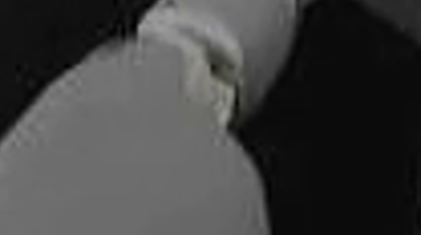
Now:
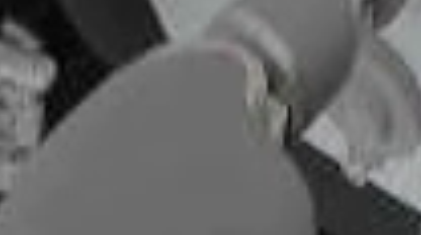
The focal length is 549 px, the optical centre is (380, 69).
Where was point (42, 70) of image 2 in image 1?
out of view
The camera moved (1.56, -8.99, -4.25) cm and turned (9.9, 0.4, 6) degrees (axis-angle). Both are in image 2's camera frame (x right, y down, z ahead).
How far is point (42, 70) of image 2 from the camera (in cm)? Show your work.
In image 1: out of view, so can't triangulate
Estimated depth ~ 28.0 cm
